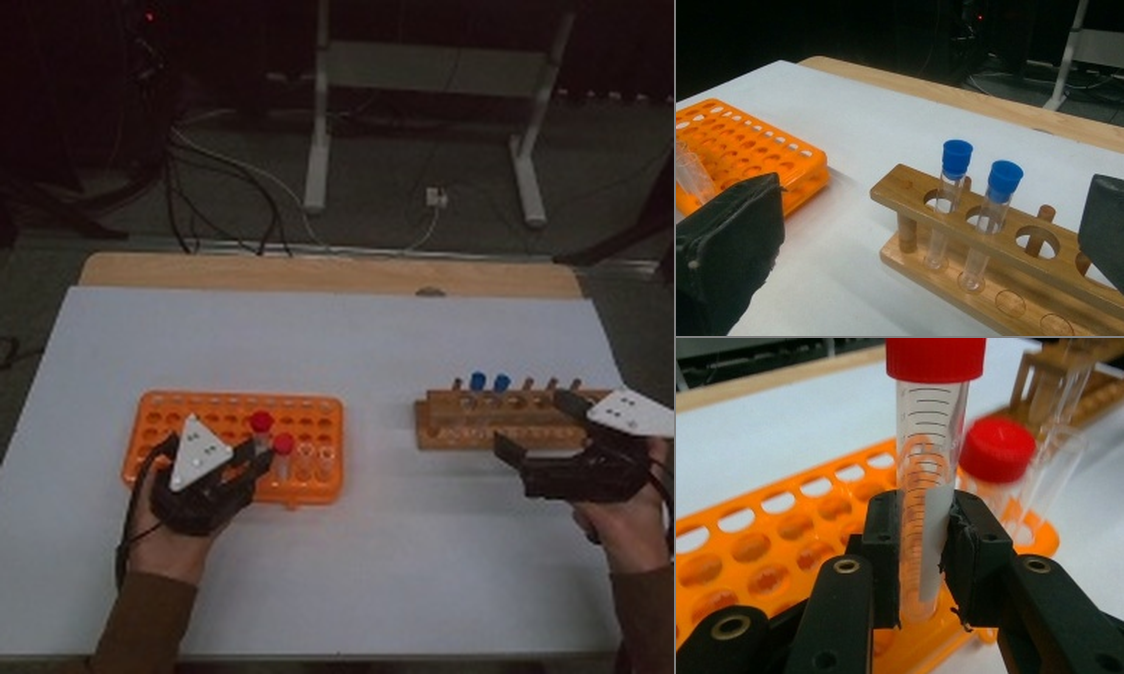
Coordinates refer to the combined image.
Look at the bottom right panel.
Is the spot at (997, 602) or is the spot at (1084, 465) the farther one from the camera?
A: the spot at (997, 602)
B: the spot at (1084, 465)

B

What's the depth to the spot at (987, 485)?
A: 8.3 cm
B: 4.2 cm

A

By what amount is the spot at (1038, 403) deeper than the taller tube at (927, 469)?
A: 19.2 cm
B: 12.3 cm

A

Is the spot at (707, 373) out past 300 cm from the camera?
A: Yes
B: No

B

